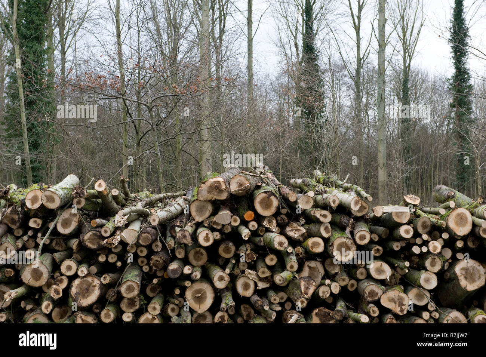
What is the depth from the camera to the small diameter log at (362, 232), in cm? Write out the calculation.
Edges: (357, 220), (365, 244)
Actual size across the line of sight: about 32.6 cm
Size in the image = sqrt((365 - 357)^2 + (244 - 220)^2) = 25 px
Focal length: about 350 px
Distance = focal length * actual size / size in the image = 350 * 32.6 / 25 = 456.4 cm
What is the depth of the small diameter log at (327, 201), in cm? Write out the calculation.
Edges: (313, 199), (339, 201)
Actual size across the line of sight: about 34.3 cm
Size in the image = sqrt((339 - 313)^2 + (201 - 199)^2) = 26 px
Distance = focal length * actual size / size in the image = 350 * 34.3 / 26 = 461.7 cm
